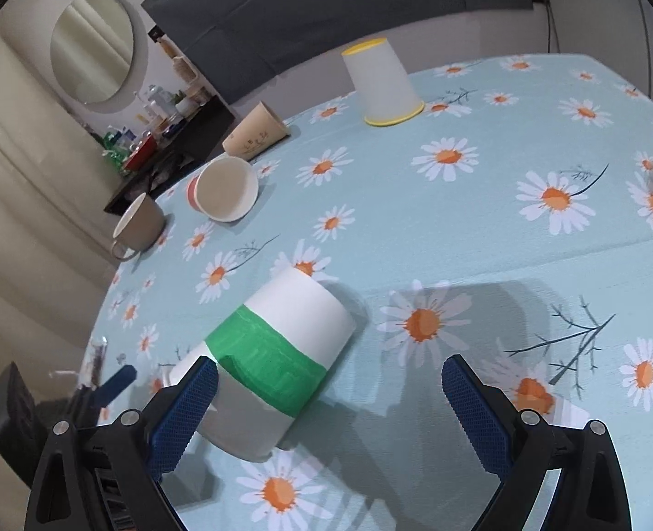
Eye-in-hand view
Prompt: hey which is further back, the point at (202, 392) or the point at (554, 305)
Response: The point at (554, 305).

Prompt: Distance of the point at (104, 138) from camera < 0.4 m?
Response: No.

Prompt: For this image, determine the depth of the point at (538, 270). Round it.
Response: ~0.13 m.

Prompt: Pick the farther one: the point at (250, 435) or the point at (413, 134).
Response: The point at (413, 134).

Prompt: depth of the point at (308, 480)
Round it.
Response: ~0.12 m.

